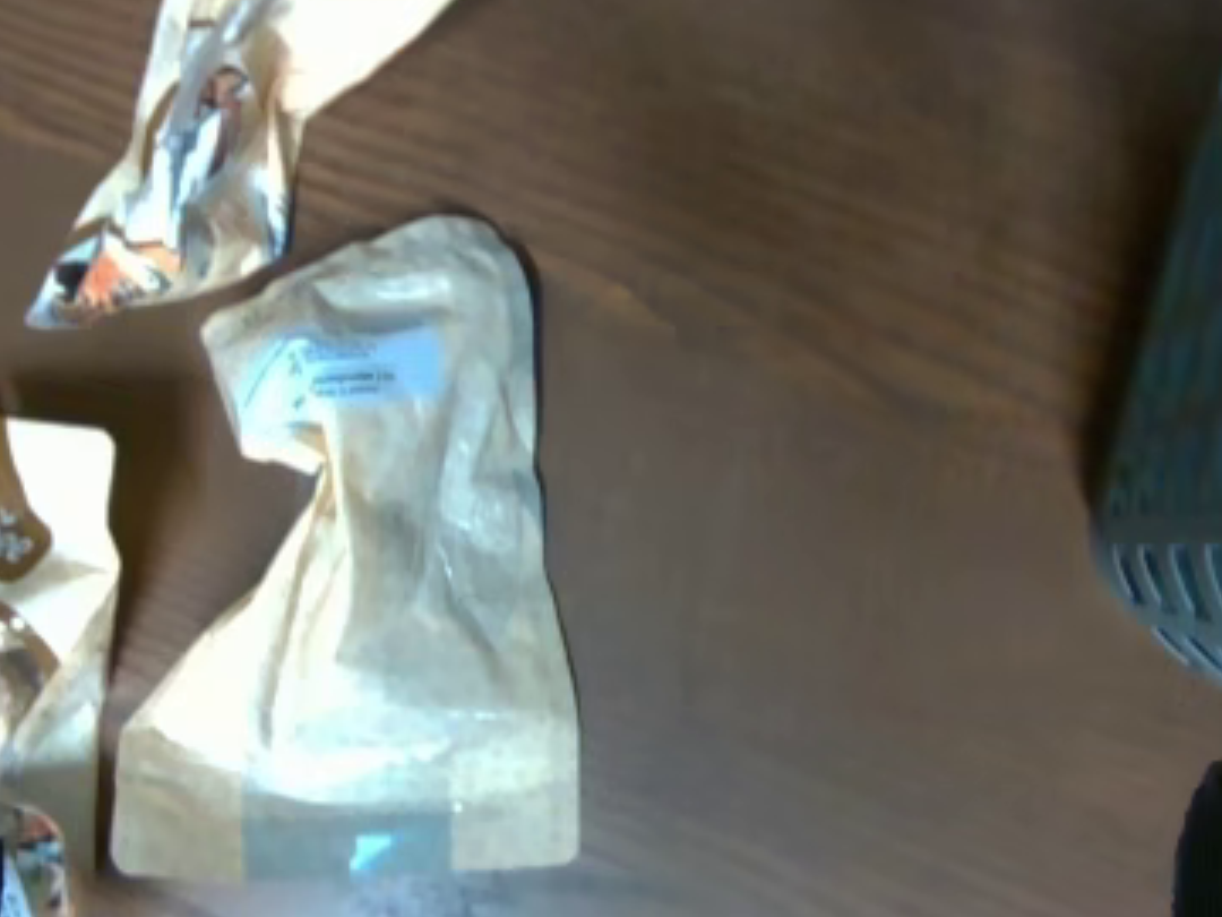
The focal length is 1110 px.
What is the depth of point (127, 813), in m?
0.33
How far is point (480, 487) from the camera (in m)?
0.37
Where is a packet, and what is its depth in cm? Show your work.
Position in the image: (351, 742)
Endpoints: (344, 249), (344, 874)
Span in pixels = 874 - 249 = 625 px
Physical span ~ 21.0 cm
Distance from the camera = focal length * physical span / span in pixels = 1110 * 21.0 / 625 = 37.3 cm
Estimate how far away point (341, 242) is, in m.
0.41
